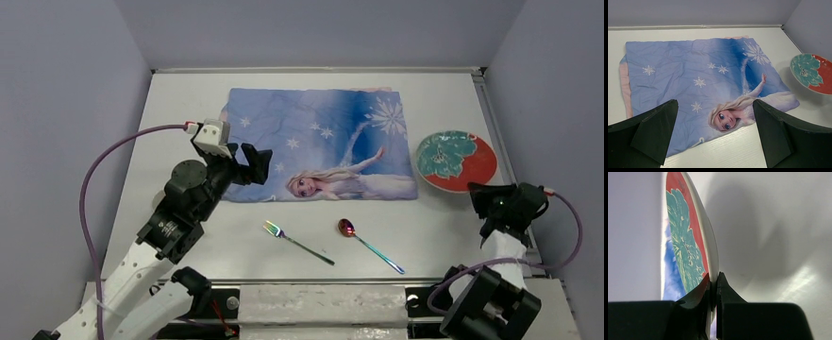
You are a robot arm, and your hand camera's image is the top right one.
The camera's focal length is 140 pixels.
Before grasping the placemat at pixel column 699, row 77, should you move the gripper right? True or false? False
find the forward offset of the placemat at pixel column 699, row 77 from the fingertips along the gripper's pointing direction Approx. 10 inches
